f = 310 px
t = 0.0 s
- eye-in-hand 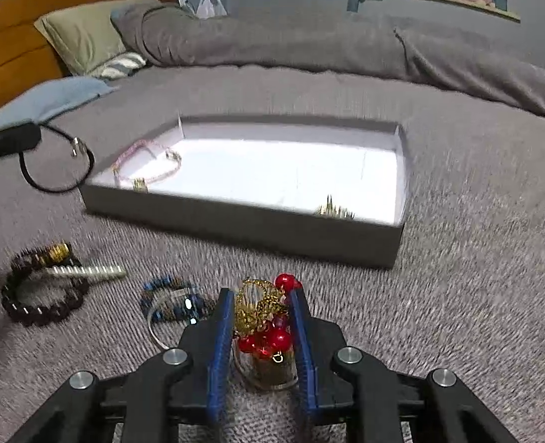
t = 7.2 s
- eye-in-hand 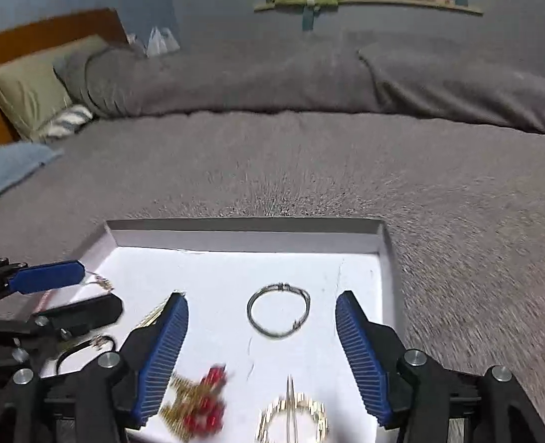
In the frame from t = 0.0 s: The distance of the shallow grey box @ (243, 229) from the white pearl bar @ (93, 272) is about 11 centimeters.
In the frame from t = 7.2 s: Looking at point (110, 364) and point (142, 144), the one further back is point (142, 144).
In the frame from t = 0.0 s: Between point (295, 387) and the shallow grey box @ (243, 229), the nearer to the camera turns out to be point (295, 387).
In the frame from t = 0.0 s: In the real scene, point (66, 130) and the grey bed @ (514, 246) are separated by 76 centimeters, point to point.
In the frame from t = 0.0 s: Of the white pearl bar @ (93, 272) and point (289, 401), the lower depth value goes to point (289, 401).
